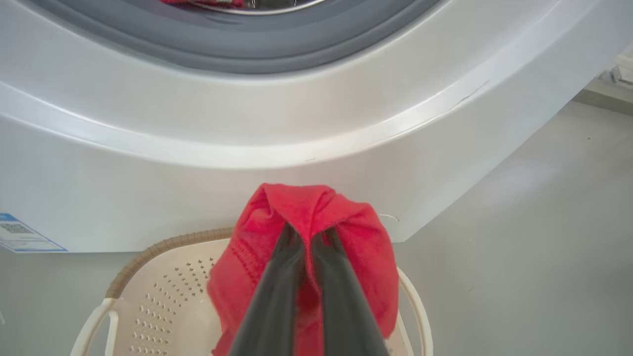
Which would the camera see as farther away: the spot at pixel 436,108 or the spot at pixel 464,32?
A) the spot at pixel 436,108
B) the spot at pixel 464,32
A) the spot at pixel 436,108

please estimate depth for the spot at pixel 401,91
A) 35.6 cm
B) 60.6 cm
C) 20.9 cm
C) 20.9 cm

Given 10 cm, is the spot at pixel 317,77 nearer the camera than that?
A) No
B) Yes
A) No

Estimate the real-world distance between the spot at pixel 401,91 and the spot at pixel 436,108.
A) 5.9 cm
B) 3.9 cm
B) 3.9 cm

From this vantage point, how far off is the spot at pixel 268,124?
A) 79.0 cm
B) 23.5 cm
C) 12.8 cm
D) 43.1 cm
B) 23.5 cm

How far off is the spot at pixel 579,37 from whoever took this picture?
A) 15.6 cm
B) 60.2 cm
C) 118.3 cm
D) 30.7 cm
A) 15.6 cm

